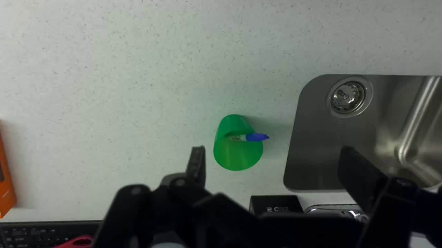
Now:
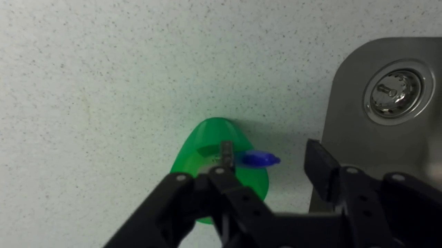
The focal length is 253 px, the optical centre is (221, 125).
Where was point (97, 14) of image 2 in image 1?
[175, 59]
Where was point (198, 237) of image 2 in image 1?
[217, 186]
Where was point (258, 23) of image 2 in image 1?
[259, 65]
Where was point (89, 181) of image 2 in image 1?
[156, 150]
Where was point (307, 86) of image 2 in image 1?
[285, 98]
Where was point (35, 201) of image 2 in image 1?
[122, 162]
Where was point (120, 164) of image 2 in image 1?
[176, 140]
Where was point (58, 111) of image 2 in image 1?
[145, 109]
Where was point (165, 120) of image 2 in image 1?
[205, 115]
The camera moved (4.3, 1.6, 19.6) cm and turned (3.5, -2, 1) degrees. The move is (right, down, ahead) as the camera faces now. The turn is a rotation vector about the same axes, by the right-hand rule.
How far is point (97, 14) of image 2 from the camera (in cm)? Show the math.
Match in image 1: (175, 59)
Lens distortion: small
Without the rotation = (175, 59) rotated by (-3.5, 2, -1) degrees = (184, 76)
Parallax in x = 184 - 97 = 87 px
Pixels from centre = 184 - 221 = -37 px
Depth = (focal length * move right - pixels from centre * move ahead) / parallax = (253 * 4.3 - (-37) * 19.6) / 87 = (1087.9 - (-725.2)) / 87 = 1813.1 / 87 = 20.8 cm
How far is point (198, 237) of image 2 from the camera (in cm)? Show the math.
Match in image 1: (217, 186)
Lens distortion: small
Without the rotation = (217, 186) rotated by (-3.5, 2, -1) degrees = (227, 203)
Parallax in y = 203 - 237 = -34 px
Pixels from centre = 203 - 125 = 78 px
Depth = (focal length * move down - pixels from centre * move ahead) / parallax = (253 * 1.6 - 78 * 19.6) / (-34) = (404.8 - 1528.8) / (-34) = -1124 / (-34) = 33.1 cm
